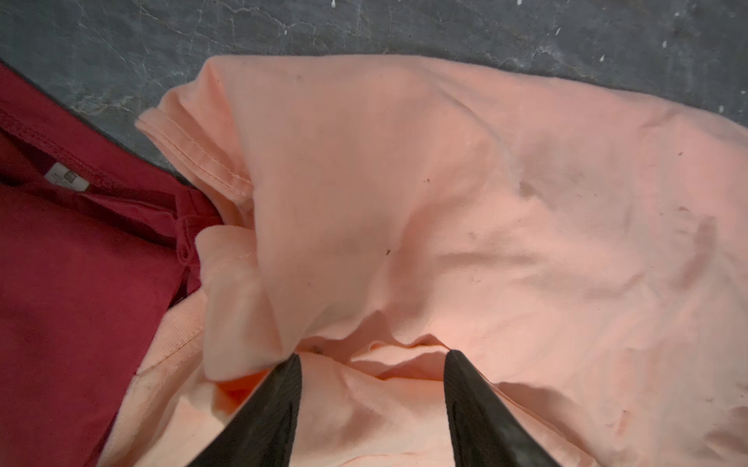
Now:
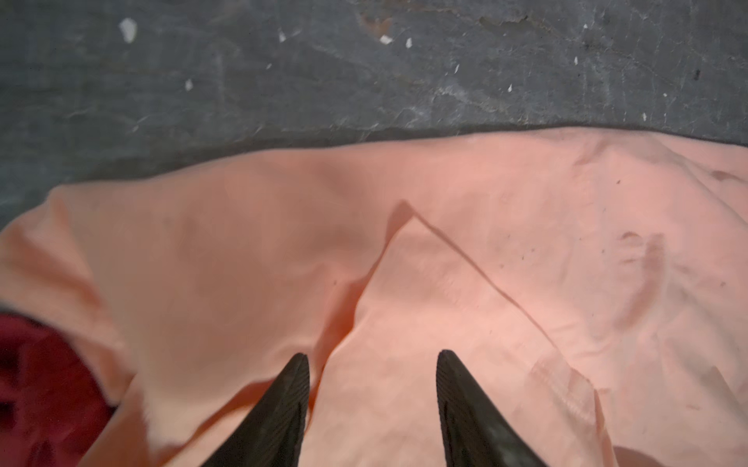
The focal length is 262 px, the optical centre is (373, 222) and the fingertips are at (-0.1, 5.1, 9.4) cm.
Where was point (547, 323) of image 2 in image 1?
[616, 262]
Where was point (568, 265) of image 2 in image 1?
[632, 215]
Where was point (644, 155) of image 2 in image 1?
[710, 130]
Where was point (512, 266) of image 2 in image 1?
[587, 199]
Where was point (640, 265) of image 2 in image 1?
[692, 239]
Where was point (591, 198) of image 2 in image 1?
[653, 161]
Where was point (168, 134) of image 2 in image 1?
[311, 42]
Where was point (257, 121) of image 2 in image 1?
[383, 45]
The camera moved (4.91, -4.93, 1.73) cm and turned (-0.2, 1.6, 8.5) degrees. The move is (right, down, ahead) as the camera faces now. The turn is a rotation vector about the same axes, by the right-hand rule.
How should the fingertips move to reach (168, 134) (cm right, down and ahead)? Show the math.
In image 1: (311, 42)
Lens distortion: small
Corrected for the turn = (311, 42) rotated by (0.2, -1.6, -8.5) degrees = (277, 51)
Shift in x = 277 - 168 = 109 px
Pixels from centre = 277 - 373 = -96 px
Depth = (focal length * move right - pixels from centre * move ahead) / shift = (262 * 4.91 - (-96) * 1.73) / 109 = (1286.42 - (-166.08)) / 109 = 1452.5 / 109 = 13.3 cm
Right of the camera ≈ -10.4 cm
Down from the camera ≈ -4.2 cm
From the fingertips = (right, down, depth) - fingertips = (-10.4, -4.2, 13.3) - (-0.1, 5.1, 9.4) = (-10.3, -9.3, 3.9) cm
Is that point where the fingertips would close? no
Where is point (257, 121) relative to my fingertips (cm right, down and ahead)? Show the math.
In image 1: (383, 45)
Lens distortion: small
Corrected for the turn = (383, 45) rotated by (0.2, -1.6, -8.5) degrees = (349, 45)
Shift in x = 349 - 257 = 92 px
Pixels from centre = 349 - 373 = -24 px
Depth = (focal length * move right - pixels from centre * move ahead) / shift = (262 * 4.91 - (-24) * 1.73) / 92 = (1286.42 - (-41.52)) / 92 = 1327.94 / 92 = 14.4 cm
Right of the camera ≈ -6.4 cm
Down from the camera ≈ -5.2 cm
From the fingertips = (right, down, depth) - fingertips = (-6.4, -5.2, 14.4) - (-0.1, 5.1, 9.4) = (-6.3, -10.3, 5.0) cm
Is that point where the fingertips would close? no
